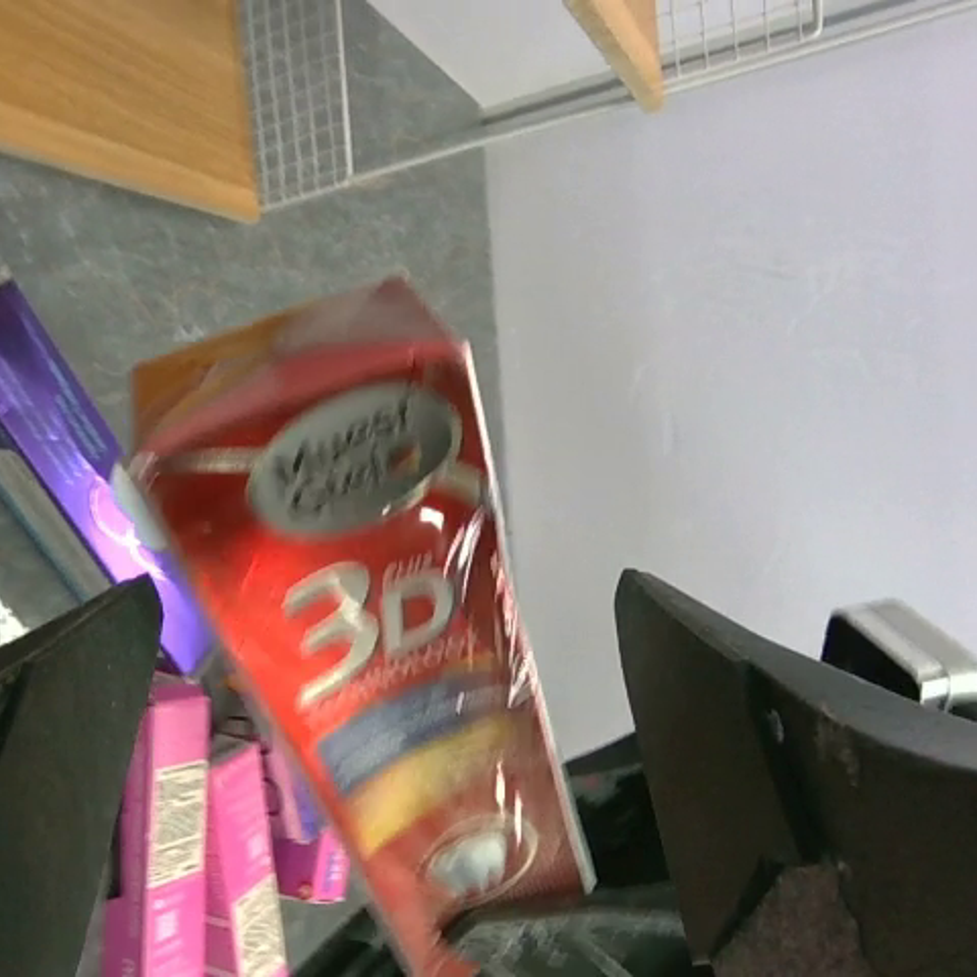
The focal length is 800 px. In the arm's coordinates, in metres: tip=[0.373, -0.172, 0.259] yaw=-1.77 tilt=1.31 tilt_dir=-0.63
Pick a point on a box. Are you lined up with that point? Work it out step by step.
Box: at (363, 631)
Where the gripper would land if lowered vertically: (385, 591)
Offset right in the picture: about 0.001 m
Offset up in the picture: about -0.008 m
Picture right, in the arm's axes = (cos(yaw), sin(yaw)) = (cos(-1.77), sin(-1.77)) = (-0.198, -0.980)
Picture up, in the arm's axes = (-sin(yaw), cos(yaw)) = (0.980, -0.198)
Move = offset right * picture right + offset up * picture up = 0.001 * (-0.198, -0.980) + (-0.008) * (0.980, -0.198) = (-0.008, 0.001) m
Goal = tip + move = (0.373, -0.172) + (-0.008, 0.001) = (0.365, -0.171) m
Length of the move = sqrt((-0.008)^2 + 0.001^2) = 0.008 m
Lined up (within 0.02 m)? 0.008 < 0.02, so yes
